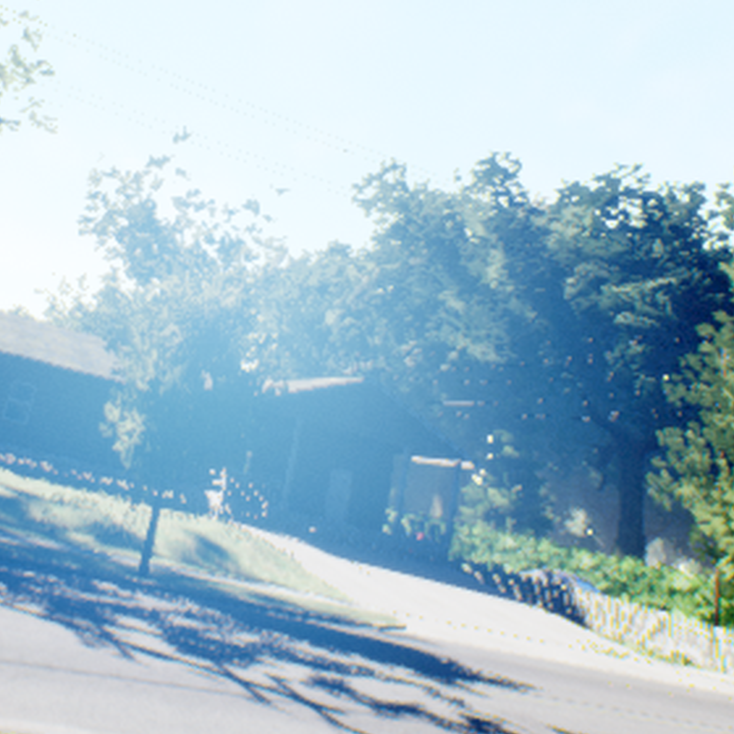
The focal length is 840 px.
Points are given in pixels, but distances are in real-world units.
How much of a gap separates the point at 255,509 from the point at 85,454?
7.54m

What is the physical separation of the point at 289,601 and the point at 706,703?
29.9ft

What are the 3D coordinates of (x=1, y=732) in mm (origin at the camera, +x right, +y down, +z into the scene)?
(-2888, 2798, 6735)

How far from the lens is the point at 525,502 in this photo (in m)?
83.4

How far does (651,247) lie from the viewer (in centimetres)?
8052

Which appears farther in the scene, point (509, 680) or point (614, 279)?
point (614, 279)

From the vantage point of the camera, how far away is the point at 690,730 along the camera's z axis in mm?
16869

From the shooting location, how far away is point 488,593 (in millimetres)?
32414

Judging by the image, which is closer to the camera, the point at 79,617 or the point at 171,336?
the point at 79,617

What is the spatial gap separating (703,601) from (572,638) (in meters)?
24.5

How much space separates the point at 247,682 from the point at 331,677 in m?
2.03

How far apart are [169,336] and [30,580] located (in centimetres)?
542

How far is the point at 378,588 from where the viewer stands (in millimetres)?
26530

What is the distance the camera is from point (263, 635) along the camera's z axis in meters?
14.7

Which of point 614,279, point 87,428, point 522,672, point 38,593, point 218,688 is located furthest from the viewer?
point 614,279

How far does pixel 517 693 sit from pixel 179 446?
7.34 metres

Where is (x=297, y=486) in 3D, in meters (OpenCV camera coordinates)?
(-3.43, 5.06, 39.19)

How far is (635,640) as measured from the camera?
32.9 m

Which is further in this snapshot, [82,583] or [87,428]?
[87,428]

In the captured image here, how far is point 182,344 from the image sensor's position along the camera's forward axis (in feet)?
55.8

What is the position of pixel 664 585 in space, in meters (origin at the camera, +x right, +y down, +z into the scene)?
(15.09, 10.96, 51.89)

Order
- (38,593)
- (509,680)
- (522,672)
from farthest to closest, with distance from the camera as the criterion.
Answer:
(522,672), (509,680), (38,593)

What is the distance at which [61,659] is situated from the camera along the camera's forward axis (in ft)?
31.2
